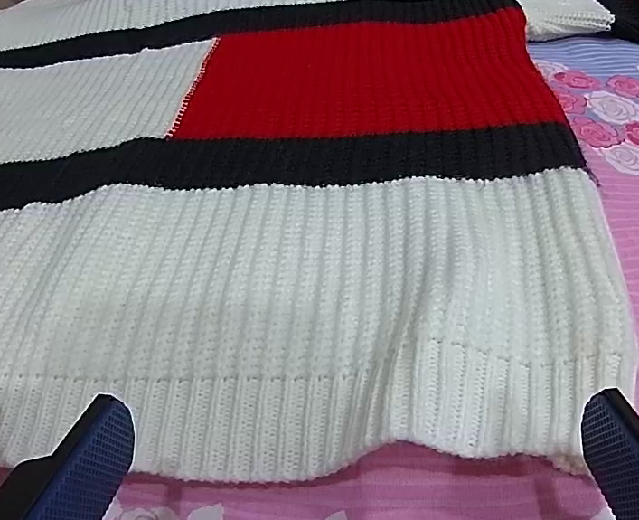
Subtracting the depth of the point at (428, 496) from that of the point at (527, 23) gives 23.3 cm.
distance from the point at (527, 23) to the point at (38, 42) is roughly 41.5 cm
The distance between the lens and the point at (172, 14) is 43.9 cm.
From where the picture was taken, the point at (38, 42) is about 43.0 cm away.
